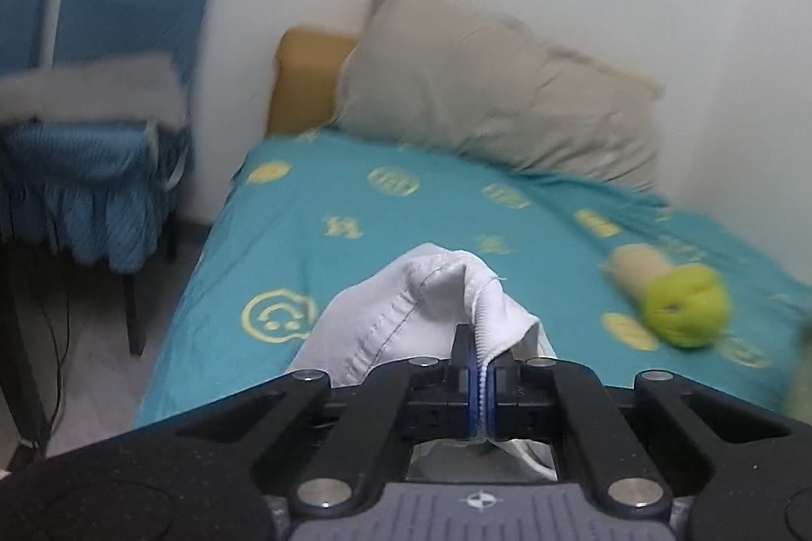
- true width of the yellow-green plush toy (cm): 9
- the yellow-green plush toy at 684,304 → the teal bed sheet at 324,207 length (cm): 49
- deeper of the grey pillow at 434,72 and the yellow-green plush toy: grey pillow
